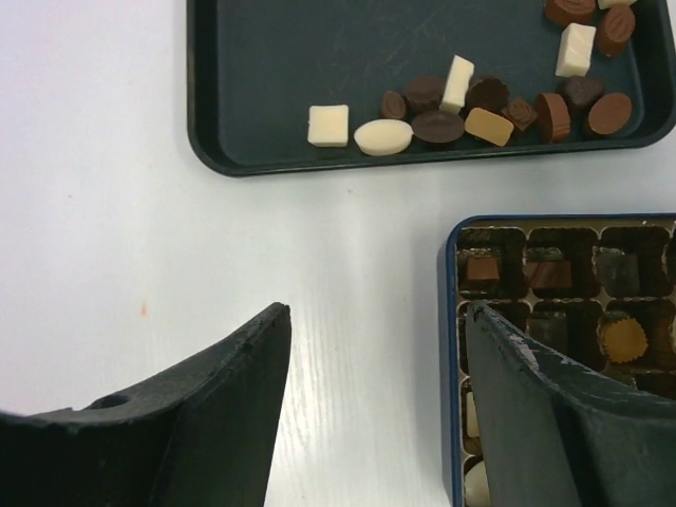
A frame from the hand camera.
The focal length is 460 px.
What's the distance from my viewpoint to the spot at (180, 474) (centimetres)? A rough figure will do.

7 centimetres.

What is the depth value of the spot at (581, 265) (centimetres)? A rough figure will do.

27 centimetres.

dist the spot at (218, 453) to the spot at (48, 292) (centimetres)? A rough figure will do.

32 centimetres.

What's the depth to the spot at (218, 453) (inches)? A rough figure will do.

3 inches.

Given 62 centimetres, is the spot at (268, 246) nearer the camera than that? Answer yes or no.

Yes.

